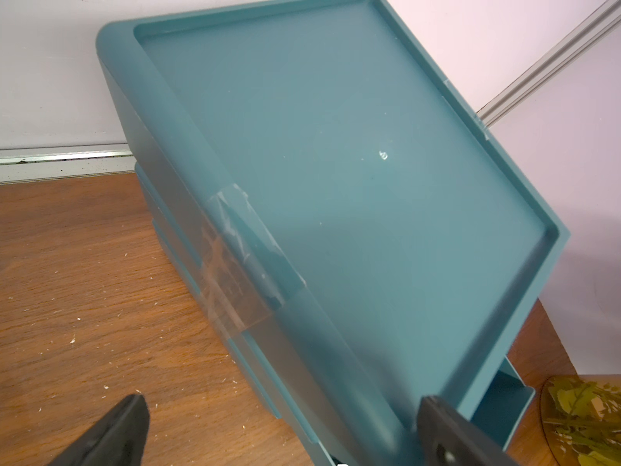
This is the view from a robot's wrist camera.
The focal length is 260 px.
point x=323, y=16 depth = 16 centimeters.
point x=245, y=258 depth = 9 centimeters.
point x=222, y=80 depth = 12 centimeters.
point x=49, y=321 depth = 23 centimeters.
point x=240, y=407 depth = 26 centimeters.
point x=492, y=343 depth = 12 centimeters.
